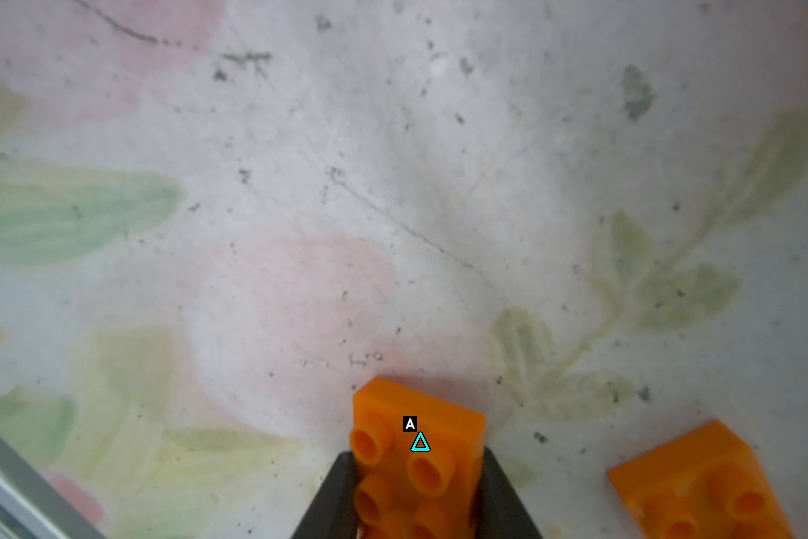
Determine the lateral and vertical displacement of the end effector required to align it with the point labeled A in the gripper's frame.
Right 0.1 inches and up 0.9 inches.
